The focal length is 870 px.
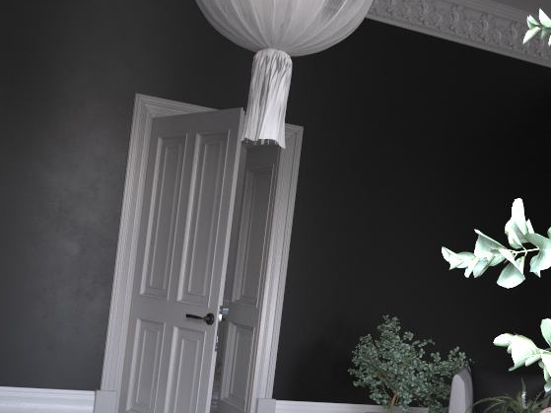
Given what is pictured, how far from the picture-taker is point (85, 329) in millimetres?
6304

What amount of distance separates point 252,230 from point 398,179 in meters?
1.31

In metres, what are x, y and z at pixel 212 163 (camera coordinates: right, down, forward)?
(-0.43, -0.29, 5.93)

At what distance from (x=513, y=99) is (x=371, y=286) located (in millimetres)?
2221

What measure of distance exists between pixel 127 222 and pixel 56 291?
72cm

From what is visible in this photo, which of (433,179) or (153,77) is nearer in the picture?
(153,77)

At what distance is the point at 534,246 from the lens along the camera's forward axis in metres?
8.08

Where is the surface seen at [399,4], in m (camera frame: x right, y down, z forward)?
(1.04, -1.68, 7.45)

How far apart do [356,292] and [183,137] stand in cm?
206

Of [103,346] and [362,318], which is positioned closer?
[103,346]

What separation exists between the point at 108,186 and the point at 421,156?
2742 millimetres

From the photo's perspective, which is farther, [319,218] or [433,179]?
[433,179]

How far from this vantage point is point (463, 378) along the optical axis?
595cm

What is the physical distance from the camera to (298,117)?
7.07 meters

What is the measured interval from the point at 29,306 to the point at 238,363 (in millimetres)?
1929

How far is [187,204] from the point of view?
6.04 metres

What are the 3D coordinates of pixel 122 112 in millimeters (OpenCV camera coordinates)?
(-1118, -681, 6467)

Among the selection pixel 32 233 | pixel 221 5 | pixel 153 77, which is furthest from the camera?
pixel 153 77

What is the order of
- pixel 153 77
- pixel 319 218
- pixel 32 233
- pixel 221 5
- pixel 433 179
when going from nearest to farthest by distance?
1. pixel 221 5
2. pixel 32 233
3. pixel 153 77
4. pixel 319 218
5. pixel 433 179

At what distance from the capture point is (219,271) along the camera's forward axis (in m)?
5.67

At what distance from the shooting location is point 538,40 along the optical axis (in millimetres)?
8077

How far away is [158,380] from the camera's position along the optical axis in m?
6.04

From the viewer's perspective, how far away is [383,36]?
7.43m
